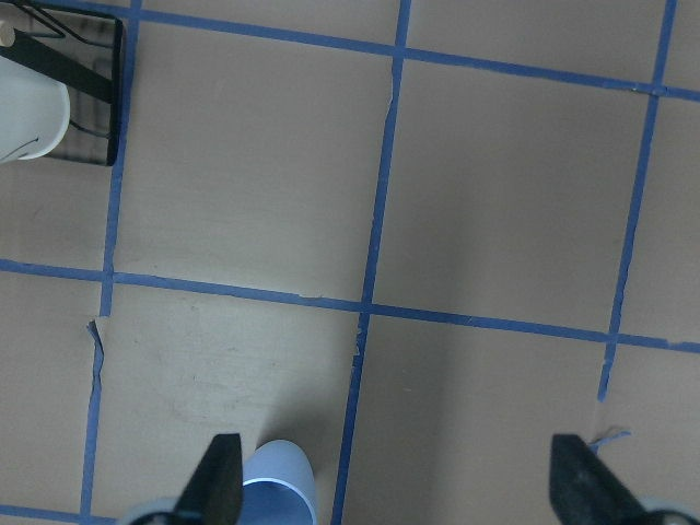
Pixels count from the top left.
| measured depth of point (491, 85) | 47.1 cm. |
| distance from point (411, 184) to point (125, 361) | 31.7 cm. |
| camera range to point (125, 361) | 47.7 cm. |
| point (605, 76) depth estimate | 47.4 cm. |
